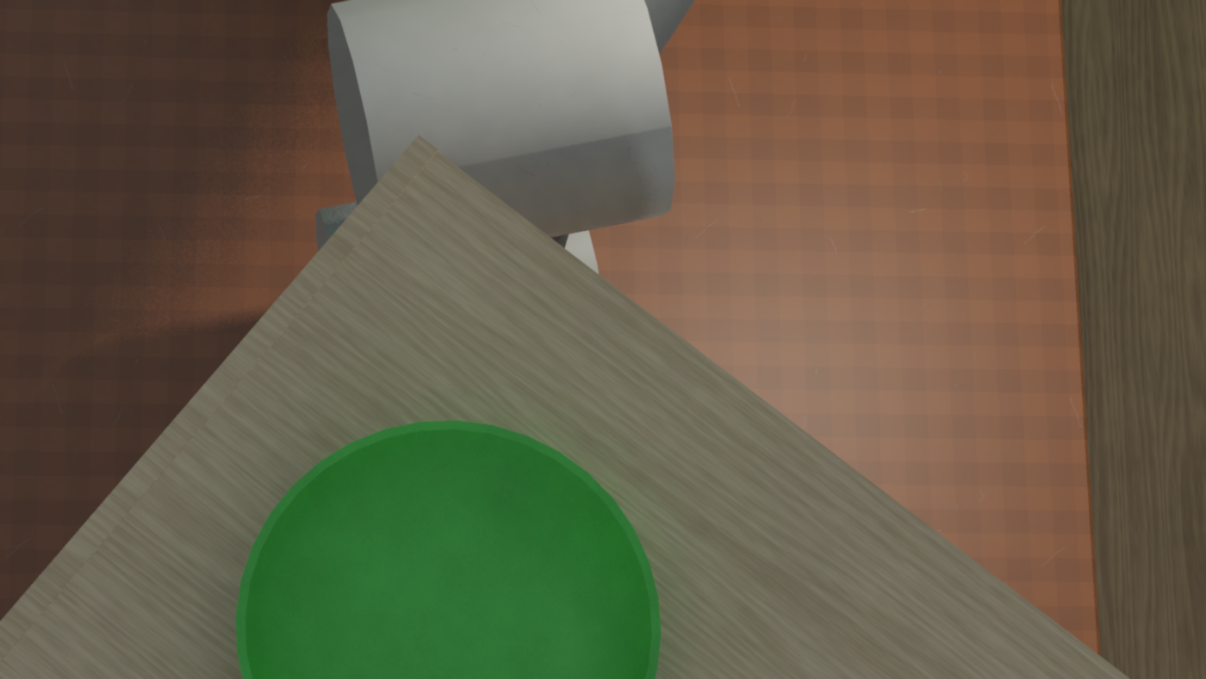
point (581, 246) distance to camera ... 1.49 meters.
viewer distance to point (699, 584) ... 1.09 meters.
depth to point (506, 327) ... 1.11 meters.
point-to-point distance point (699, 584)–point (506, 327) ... 0.11 meters.
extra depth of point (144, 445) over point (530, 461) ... 0.54 meters.
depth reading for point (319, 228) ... 1.53 meters.
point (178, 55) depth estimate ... 1.68 meters.
